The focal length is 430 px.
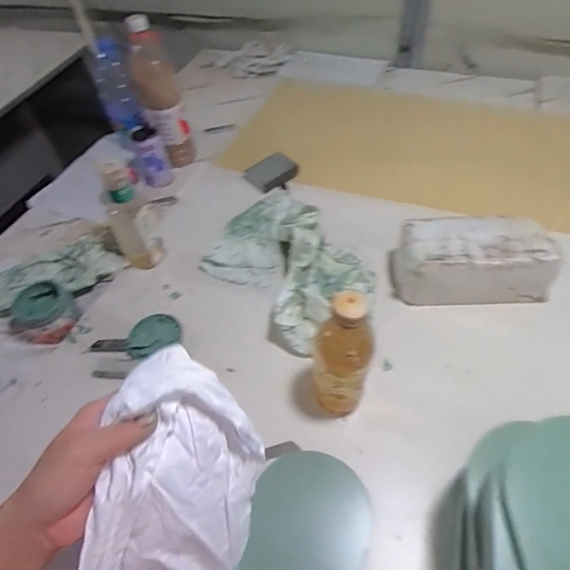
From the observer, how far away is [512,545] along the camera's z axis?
1.070 ft

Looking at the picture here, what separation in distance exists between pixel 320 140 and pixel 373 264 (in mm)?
435

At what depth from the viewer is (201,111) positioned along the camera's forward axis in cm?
107.5

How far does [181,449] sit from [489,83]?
3.923ft

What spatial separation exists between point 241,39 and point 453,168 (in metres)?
0.954

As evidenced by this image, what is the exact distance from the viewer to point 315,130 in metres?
1.040

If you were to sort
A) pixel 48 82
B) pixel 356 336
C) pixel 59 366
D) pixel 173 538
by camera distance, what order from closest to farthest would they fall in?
pixel 173 538 < pixel 356 336 < pixel 59 366 < pixel 48 82

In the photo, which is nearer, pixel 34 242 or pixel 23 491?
pixel 23 491

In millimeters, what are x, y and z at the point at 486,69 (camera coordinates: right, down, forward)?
(540, -575, 1121)

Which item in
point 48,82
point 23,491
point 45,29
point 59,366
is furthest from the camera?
point 45,29

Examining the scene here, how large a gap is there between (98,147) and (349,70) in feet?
2.366

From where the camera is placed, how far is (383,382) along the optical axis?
2.022ft

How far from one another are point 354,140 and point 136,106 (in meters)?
0.546

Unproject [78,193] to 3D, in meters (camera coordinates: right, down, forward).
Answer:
(-0.487, -0.216, 1.020)

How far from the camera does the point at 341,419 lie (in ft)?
1.922

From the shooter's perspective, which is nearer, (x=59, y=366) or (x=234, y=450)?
(x=234, y=450)

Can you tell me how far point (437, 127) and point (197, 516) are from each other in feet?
3.205

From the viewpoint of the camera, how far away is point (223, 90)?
3.772ft

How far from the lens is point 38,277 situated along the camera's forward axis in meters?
0.772

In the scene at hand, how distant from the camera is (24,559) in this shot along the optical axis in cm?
31.8

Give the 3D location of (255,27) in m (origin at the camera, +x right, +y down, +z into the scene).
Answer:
(-0.101, -0.898, 1.471)

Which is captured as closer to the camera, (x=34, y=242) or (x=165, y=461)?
(x=165, y=461)

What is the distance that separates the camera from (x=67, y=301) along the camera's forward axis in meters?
0.694
